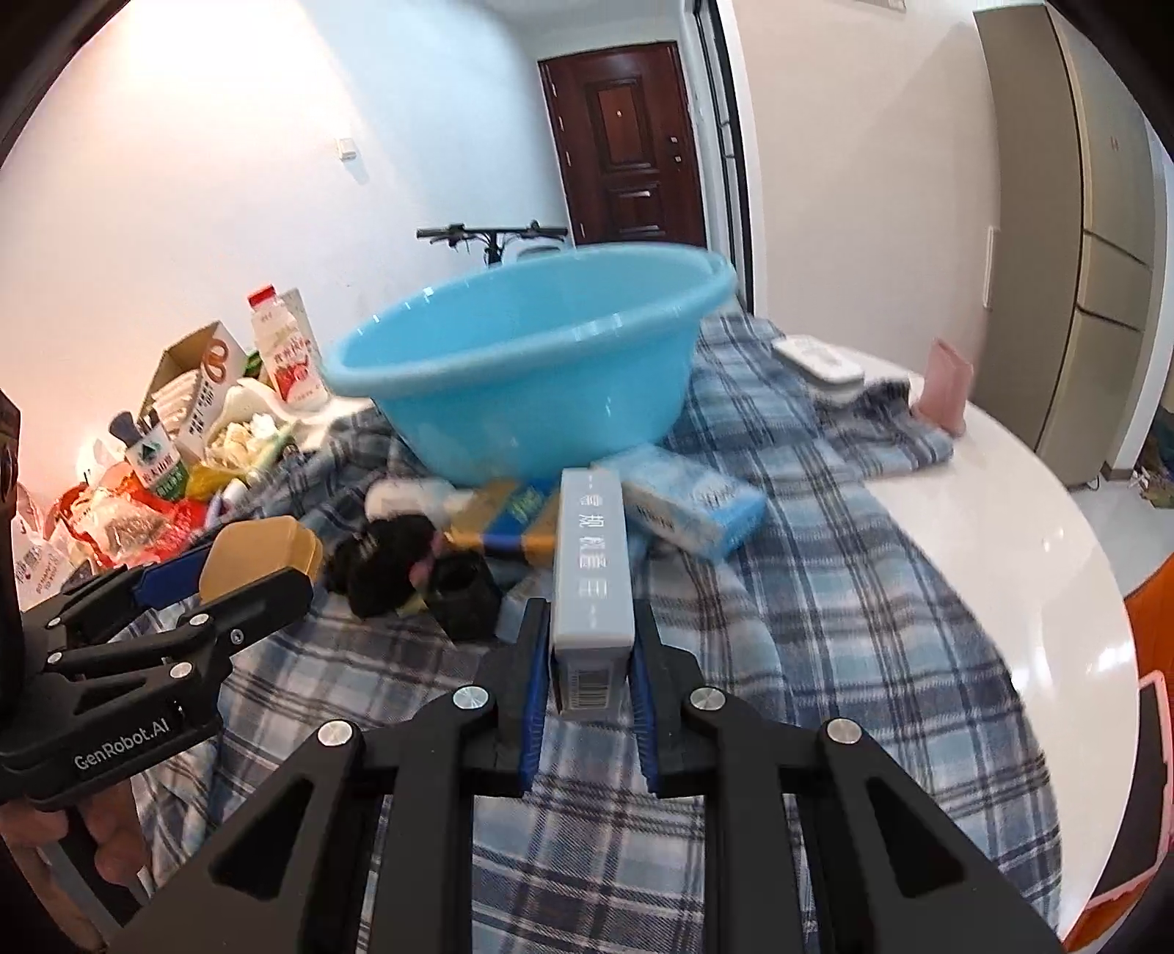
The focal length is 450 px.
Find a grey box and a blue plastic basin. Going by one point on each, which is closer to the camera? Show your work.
Grey box: at (593, 627), depth ≈ 9.8 cm
Blue plastic basin: at (544, 365), depth ≈ 18.8 cm
Compare the depths: 9.8 < 18.8
Closer: grey box
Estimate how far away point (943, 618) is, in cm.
17.3
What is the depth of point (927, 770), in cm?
12.2
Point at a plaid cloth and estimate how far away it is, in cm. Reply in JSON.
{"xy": [829, 617], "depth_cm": 19.6}
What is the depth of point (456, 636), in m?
0.217
